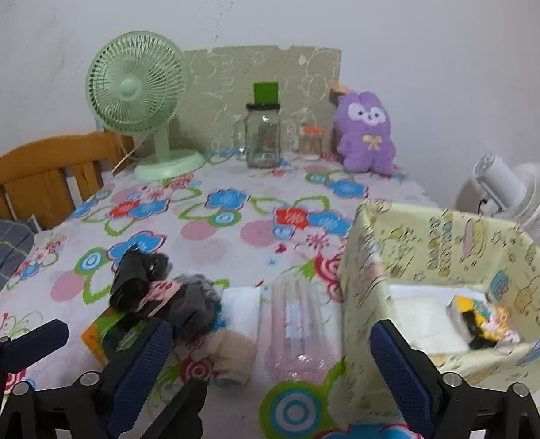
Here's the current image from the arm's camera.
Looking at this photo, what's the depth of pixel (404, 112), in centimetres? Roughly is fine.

63 cm

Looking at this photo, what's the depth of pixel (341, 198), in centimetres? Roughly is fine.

45 cm

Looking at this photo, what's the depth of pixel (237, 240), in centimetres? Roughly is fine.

35 cm

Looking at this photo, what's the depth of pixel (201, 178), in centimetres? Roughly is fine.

54 cm

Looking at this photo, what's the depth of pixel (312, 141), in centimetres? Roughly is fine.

60 cm

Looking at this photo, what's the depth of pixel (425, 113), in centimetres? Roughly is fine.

62 cm

